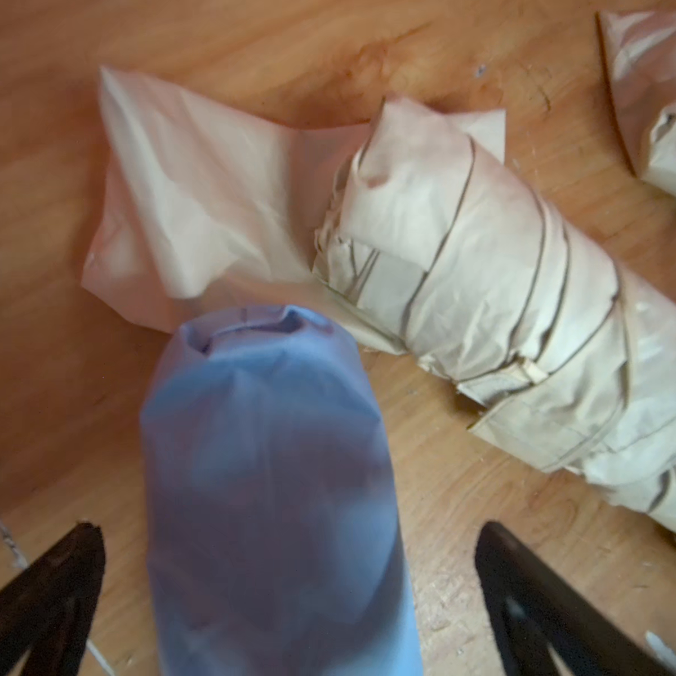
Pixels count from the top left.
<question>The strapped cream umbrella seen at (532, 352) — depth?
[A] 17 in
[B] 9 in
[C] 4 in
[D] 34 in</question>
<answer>[C] 4 in</answer>
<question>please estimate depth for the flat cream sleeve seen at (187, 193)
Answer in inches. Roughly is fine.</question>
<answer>4 in</answer>
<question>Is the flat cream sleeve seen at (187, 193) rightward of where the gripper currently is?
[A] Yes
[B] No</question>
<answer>[B] No</answer>
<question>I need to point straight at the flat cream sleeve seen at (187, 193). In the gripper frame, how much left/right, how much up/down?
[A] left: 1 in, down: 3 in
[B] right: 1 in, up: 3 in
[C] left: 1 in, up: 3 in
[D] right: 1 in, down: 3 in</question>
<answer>[C] left: 1 in, up: 3 in</answer>
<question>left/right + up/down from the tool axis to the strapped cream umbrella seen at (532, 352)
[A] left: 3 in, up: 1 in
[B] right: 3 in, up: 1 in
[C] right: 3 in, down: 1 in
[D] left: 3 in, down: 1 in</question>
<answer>[B] right: 3 in, up: 1 in</answer>
